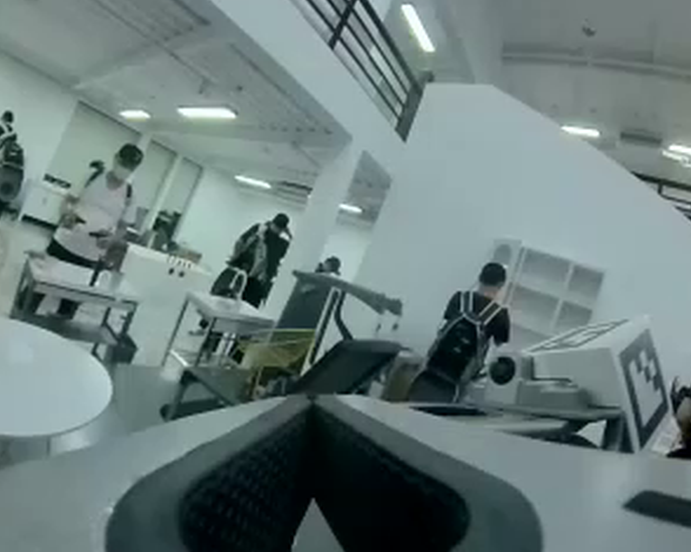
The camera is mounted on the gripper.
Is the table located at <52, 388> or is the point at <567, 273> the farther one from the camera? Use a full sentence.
Given the table located at <52, 388> and the point at <567, 273>, the farther one from the lens is the point at <567, 273>.
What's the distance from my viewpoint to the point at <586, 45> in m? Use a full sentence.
Looking through the camera, the point at <586, 45> is about 4.23 m away.
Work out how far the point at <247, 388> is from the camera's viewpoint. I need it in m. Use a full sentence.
Relative to the camera, the point at <247, 388> sits at a depth of 2.53 m.
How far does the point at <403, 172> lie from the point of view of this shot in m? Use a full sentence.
From the lens, the point at <403, 172> is about 3.74 m away.
